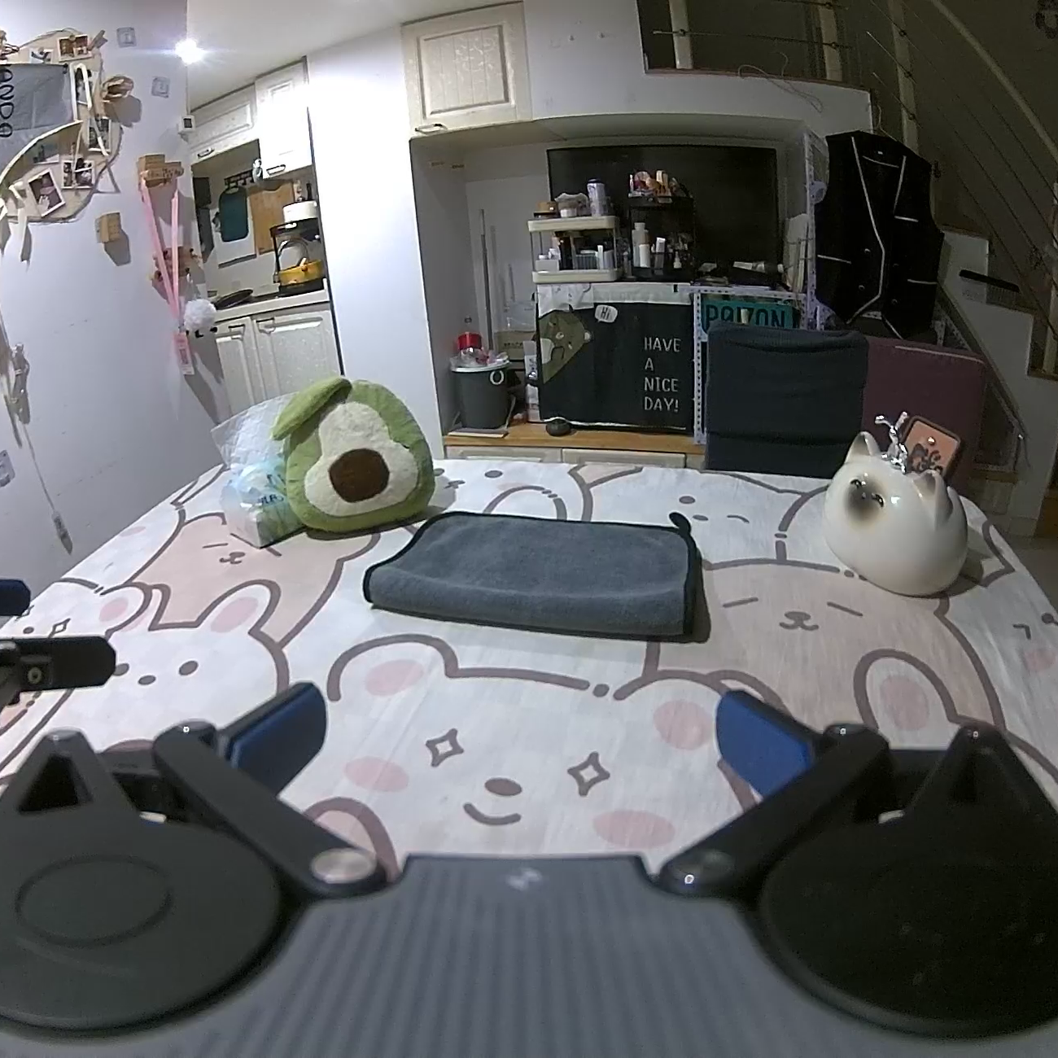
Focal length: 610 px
Operator: Do you know how wide the green avocado plush is? Answer in a sentence.
Robot: My estimate is 0.170 meters.
Operator: depth from camera for the green avocado plush
Tell me briefly.
Robot: 0.678 meters.
